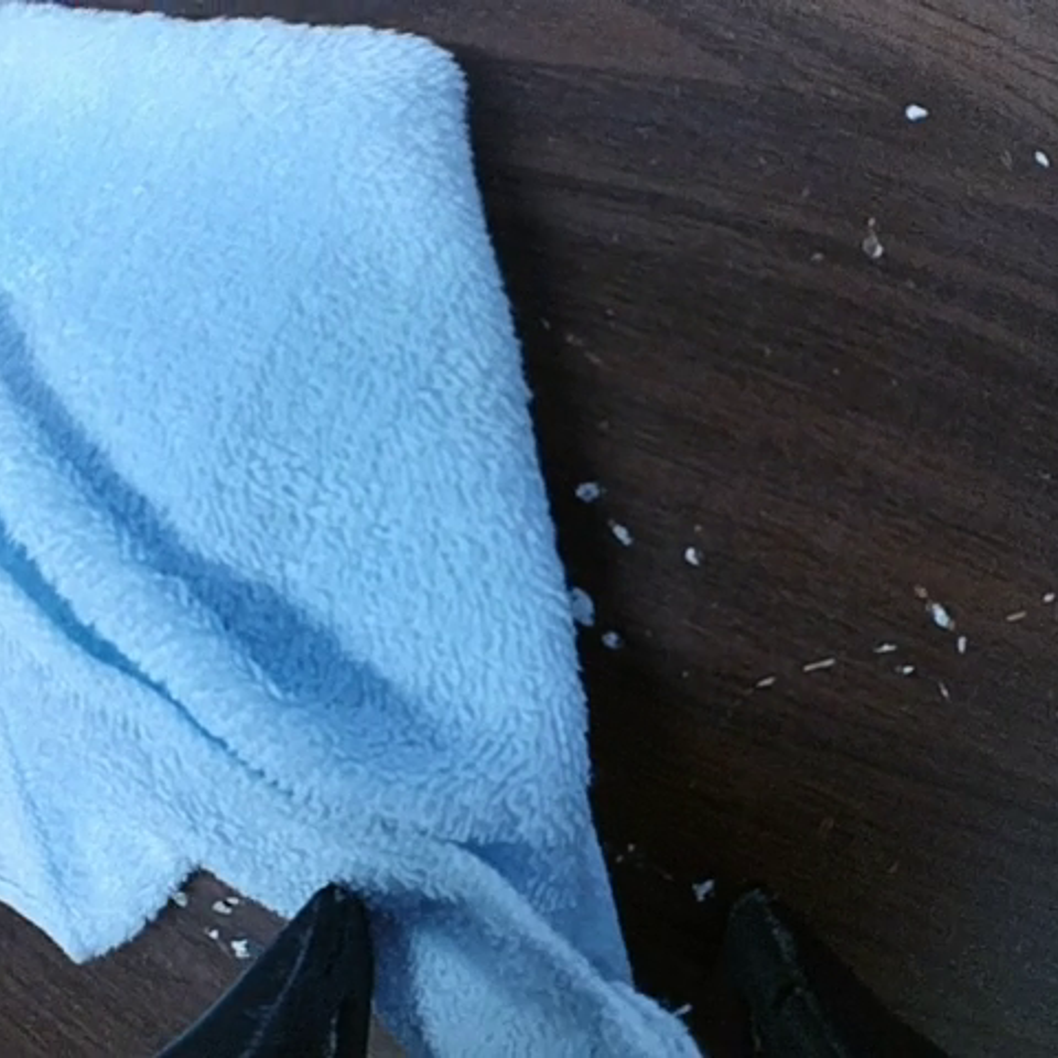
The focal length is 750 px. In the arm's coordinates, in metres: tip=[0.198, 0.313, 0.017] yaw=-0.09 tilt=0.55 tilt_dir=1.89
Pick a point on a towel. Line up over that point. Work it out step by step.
Towel: pixel (175, 406)
Going straight down, the gripper lands at: (543, 925)
Error right in the image ≈ -0.056 m
Error up in the image ≈ 0.074 m
Image right, in the arm's axes = (cos(yaw), sin(yaw)) = (cos(-0.09), sin(-0.09)) = (0.996, -0.090)
Image up, in the arm's axes = (-sin(yaw), cos(yaw)) = (0.090, 0.996)
Move = error right × image right + error up × image up = -0.056 × (0.996, -0.090) + 0.074 × (0.090, 0.996) = (-0.049, 0.079) m
New position = tip + move = (0.198, 0.313) + (-0.049, 0.079) = (0.149, 0.392) m
Distance to move = √((-0.049)² + 0.079²) = 0.093 m
Lined up before moving (within 0.02 m)? 0.093 ≥ 0.02, so no
